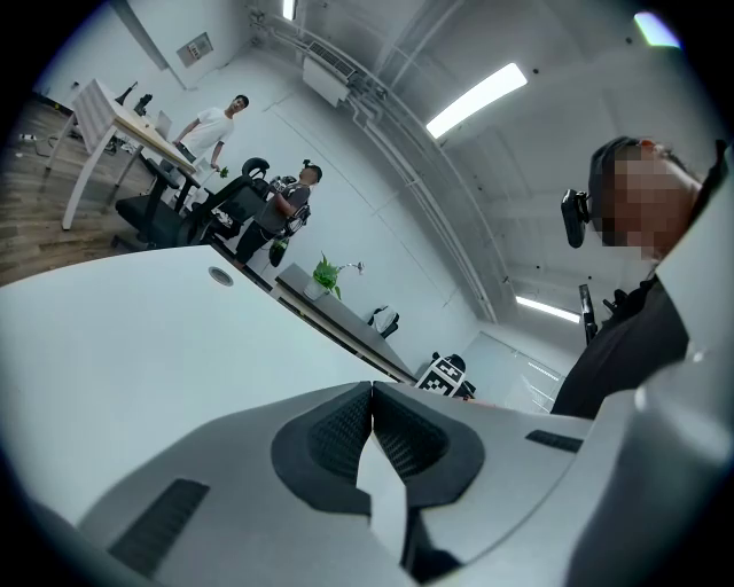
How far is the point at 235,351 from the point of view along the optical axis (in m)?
0.23

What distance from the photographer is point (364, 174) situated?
271.1 cm

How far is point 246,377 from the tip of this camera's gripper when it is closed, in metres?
0.22

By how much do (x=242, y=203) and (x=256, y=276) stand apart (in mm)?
1105

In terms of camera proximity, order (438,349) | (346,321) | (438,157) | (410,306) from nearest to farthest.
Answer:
(346,321), (438,157), (410,306), (438,349)

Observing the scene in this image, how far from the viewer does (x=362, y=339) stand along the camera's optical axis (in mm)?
1038

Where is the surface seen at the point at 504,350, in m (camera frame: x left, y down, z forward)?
(-3.176, 1.266, 3.404)

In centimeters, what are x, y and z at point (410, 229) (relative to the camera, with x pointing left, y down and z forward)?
(-79.6, -130.5, 321.6)

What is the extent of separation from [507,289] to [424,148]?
3.55m

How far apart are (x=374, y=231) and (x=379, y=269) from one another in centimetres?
71.5

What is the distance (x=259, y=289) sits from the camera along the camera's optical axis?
0.46 meters

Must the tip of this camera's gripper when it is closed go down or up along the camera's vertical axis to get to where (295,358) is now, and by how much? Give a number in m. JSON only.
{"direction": "down", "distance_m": 0.080}

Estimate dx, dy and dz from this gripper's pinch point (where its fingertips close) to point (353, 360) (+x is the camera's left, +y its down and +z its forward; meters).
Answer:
(0.064, 0.180, 0.500)

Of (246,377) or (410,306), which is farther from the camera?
(410,306)

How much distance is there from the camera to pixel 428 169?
2733 millimetres

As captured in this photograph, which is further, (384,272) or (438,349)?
(438,349)

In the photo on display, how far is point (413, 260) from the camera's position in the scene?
337.5 centimetres

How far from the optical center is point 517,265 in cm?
326.1

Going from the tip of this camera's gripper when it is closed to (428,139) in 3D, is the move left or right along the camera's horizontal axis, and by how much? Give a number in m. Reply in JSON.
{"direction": "right", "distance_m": 0.966}

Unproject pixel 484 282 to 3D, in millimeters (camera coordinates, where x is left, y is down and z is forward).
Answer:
(-2835, -346, 3816)

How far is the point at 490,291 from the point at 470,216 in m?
2.12

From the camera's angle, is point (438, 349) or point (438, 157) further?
point (438, 349)

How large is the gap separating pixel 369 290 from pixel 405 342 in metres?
1.45

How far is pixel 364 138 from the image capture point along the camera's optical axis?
252.5cm

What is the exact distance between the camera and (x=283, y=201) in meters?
1.50

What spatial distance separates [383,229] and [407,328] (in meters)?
2.08

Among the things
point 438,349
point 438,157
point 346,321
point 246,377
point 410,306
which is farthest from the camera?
point 438,349
